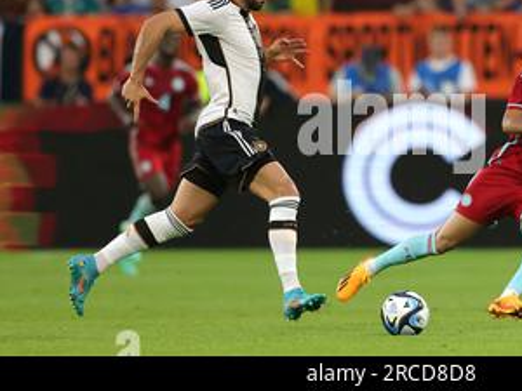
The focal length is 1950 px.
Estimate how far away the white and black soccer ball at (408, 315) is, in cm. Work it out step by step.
Edge pixels: (380, 312), (429, 312)
Physical size ~ 28.2 cm
Apparent size = 429 - 380 = 49 px
Distance from the camera = focal length * physical size / apparent size = 1950 * 28.2 / 49 = 1122.2 cm
